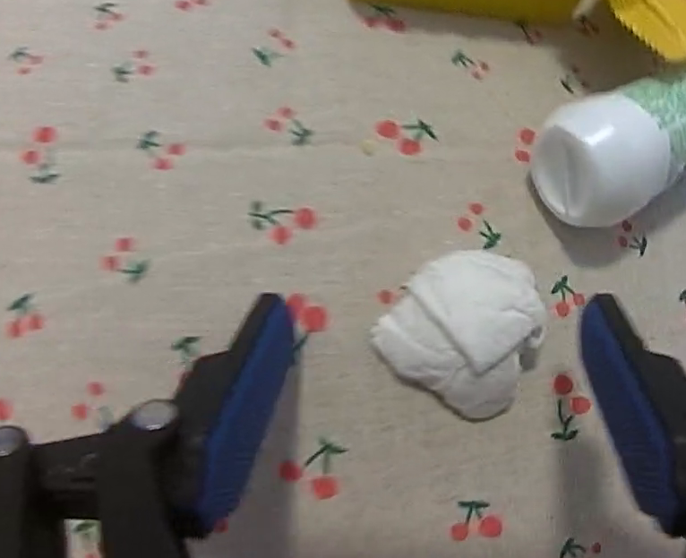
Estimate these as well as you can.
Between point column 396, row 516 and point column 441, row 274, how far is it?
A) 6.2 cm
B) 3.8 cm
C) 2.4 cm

A

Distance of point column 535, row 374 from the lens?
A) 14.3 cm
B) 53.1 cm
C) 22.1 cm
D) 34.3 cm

A

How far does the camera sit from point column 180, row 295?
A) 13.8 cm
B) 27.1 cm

A

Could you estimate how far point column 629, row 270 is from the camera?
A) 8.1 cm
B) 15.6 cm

B

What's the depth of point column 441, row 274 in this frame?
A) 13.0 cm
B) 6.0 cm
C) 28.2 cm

A

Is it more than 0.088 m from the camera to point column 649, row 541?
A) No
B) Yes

B

